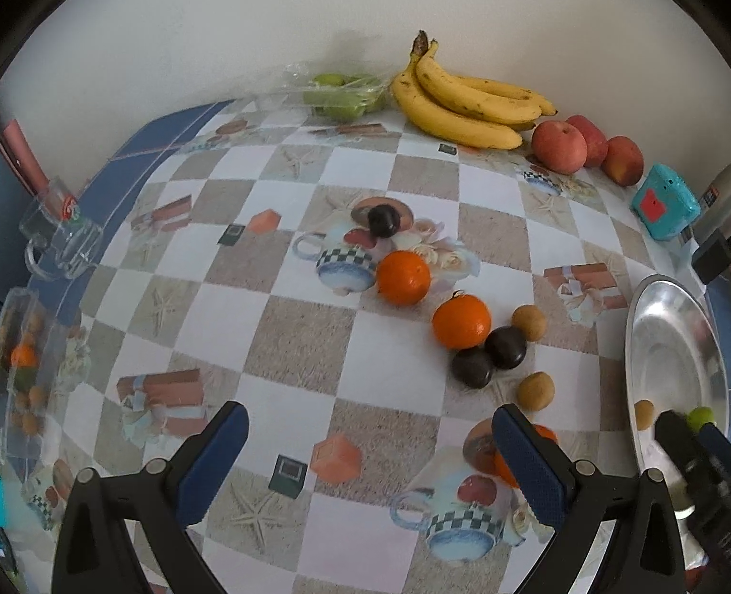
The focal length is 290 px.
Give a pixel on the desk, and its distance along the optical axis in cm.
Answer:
[363,364], 18.6 cm

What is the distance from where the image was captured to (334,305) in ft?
0.680

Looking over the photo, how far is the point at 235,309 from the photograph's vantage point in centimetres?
20.7

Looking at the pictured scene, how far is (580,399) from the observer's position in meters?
0.166

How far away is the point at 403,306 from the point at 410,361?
41 millimetres

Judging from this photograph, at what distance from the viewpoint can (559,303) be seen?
20.3 cm

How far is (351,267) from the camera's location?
0.729 ft

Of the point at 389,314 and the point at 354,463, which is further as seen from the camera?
the point at 389,314

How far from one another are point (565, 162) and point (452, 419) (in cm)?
31.8

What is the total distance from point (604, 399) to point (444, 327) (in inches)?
6.01

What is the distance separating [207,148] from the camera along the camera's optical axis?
12.61 inches

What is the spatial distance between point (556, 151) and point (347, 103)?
0.837 ft

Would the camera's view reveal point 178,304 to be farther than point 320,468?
Yes

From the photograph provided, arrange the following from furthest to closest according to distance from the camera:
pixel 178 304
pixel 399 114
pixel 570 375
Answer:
pixel 399 114
pixel 178 304
pixel 570 375

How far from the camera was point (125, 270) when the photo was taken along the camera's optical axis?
23.2 centimetres

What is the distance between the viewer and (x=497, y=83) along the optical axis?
278mm

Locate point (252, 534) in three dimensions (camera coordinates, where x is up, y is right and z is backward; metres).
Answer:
(-0.147, -0.072, -0.129)

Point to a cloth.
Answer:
(482, 256)

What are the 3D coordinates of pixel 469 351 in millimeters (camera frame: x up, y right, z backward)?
(-33, 64, -170)
